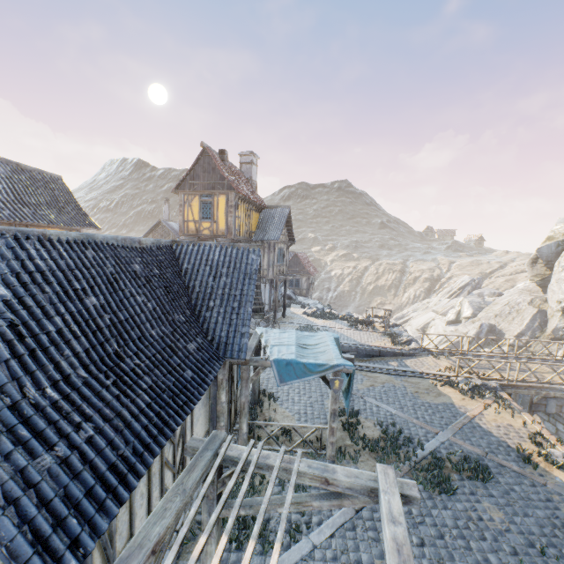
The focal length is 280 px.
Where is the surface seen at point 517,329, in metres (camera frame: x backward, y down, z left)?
(-32.34, 5.41, -27.04)

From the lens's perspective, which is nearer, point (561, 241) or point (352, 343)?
point (352, 343)

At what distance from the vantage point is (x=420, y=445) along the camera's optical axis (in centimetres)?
953

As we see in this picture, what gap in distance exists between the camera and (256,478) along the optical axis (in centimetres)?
782

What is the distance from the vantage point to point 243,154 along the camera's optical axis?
25188 mm

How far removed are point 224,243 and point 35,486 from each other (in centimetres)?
763

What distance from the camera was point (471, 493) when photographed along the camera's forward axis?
770 centimetres

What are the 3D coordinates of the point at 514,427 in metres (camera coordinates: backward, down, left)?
(-10.84, 5.60, -8.92)

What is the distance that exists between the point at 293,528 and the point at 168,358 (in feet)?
15.8

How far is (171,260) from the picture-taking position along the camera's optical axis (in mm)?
8734

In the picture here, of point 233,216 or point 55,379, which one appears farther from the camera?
point 233,216

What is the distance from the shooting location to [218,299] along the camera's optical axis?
8.47 meters

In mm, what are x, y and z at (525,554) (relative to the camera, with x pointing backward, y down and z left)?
(-6152, 5950, -5316)

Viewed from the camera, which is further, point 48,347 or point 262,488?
point 262,488

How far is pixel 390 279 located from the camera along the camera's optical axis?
223ft

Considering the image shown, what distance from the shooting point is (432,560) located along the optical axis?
5.93m

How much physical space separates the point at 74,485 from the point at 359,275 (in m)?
73.4

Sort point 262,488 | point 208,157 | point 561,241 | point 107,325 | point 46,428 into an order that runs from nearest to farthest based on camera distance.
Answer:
point 46,428, point 107,325, point 262,488, point 208,157, point 561,241

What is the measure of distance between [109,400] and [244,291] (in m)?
5.06

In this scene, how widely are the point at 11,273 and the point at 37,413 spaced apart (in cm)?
203

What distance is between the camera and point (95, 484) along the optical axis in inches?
118

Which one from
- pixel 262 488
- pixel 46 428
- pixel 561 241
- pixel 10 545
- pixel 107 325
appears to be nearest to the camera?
pixel 10 545

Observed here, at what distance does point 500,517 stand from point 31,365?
1038 centimetres
